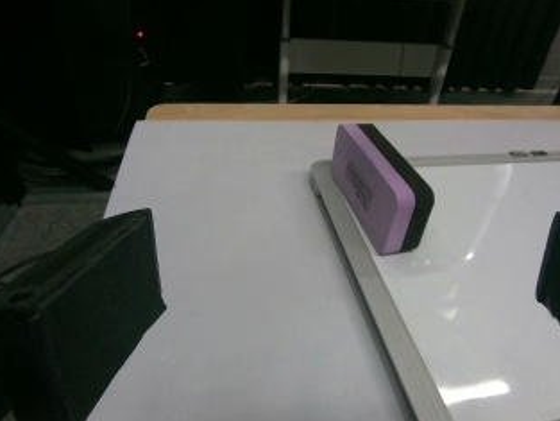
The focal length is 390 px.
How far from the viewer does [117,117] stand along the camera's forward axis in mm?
1466

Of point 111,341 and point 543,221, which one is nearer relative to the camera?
point 111,341

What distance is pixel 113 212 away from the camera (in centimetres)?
30.5

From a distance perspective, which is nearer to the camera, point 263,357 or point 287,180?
point 263,357

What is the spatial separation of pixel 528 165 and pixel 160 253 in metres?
0.354

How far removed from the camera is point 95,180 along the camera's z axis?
1.347 metres

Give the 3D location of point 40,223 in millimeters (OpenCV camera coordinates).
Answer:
(-736, 39, 1255)

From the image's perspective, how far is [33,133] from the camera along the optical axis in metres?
1.272

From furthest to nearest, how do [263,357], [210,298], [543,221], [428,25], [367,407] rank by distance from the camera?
[428,25]
[543,221]
[210,298]
[263,357]
[367,407]

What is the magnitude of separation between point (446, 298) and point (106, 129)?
1.500m

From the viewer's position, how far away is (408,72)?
188.1cm

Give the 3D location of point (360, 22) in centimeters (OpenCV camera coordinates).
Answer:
(37.2, -86.5, 175.7)

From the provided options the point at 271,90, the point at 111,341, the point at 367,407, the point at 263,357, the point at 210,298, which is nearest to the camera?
the point at 111,341

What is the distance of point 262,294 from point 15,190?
1.354 meters

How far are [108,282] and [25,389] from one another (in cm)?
1.9

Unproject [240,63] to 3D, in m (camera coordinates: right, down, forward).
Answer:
(-0.170, -0.646, 1.726)

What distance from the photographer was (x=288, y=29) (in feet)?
5.314

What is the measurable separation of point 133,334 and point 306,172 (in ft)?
0.955

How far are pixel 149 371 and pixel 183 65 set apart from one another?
181.4 centimetres

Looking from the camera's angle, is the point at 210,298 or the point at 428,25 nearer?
the point at 210,298

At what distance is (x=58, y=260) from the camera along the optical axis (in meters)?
0.069

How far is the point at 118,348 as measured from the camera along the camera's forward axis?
0.250 feet

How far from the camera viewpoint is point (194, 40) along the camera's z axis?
1.684 m
